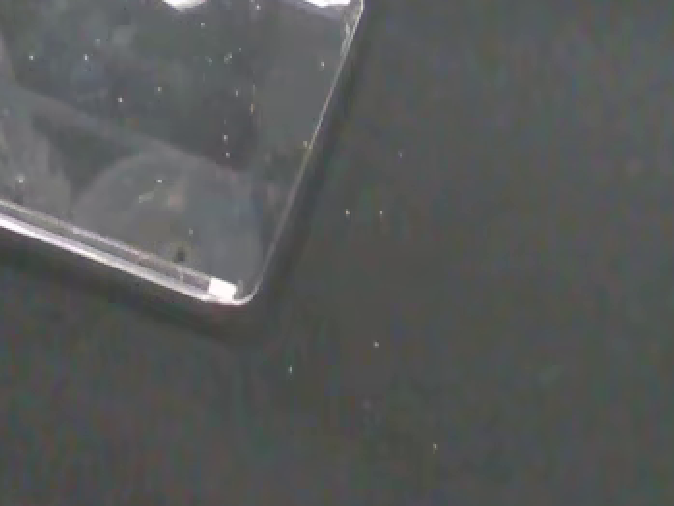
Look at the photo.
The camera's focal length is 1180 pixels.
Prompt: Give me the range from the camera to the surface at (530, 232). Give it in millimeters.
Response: Approximately 318 millimeters.

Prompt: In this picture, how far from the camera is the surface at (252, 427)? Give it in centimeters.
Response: 29.7 centimeters or so.

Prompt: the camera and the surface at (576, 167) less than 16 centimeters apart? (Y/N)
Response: N.

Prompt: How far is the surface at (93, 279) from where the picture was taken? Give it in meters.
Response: Estimated at 0.300 meters.

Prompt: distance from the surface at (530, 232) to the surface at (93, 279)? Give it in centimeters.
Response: It's about 11.6 centimeters.

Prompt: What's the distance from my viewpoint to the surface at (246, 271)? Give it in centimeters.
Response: 30.5 centimeters, roughly.

